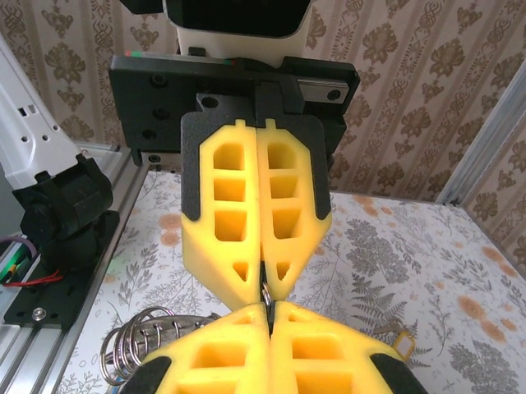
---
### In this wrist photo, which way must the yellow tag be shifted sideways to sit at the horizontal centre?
left

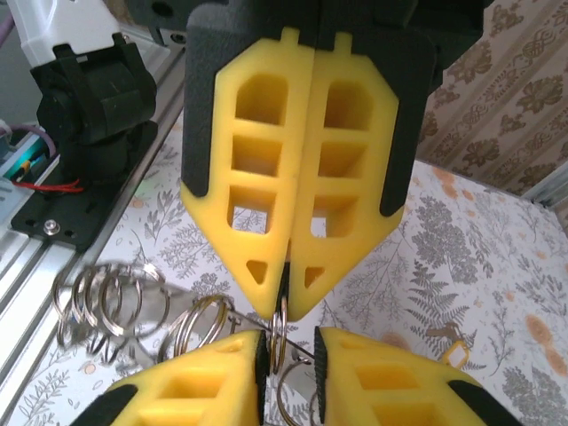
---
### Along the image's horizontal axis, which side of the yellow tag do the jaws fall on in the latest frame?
left

